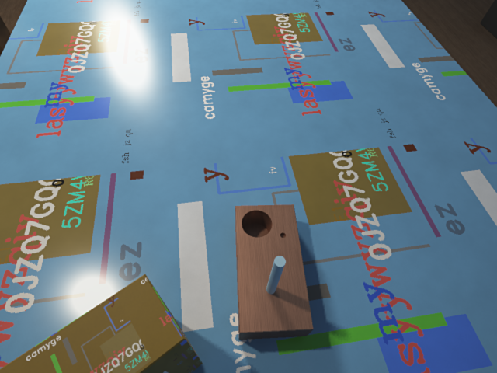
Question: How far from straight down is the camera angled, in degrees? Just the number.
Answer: 35

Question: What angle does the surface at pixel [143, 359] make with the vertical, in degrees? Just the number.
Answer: 90

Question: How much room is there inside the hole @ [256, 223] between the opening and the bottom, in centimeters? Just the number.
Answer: 3

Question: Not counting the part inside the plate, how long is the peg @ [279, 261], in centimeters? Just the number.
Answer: 7

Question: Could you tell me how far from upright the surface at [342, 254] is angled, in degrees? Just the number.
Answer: 90

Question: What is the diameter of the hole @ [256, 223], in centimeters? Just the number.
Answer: 3

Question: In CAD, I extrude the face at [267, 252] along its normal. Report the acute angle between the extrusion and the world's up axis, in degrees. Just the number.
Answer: 0

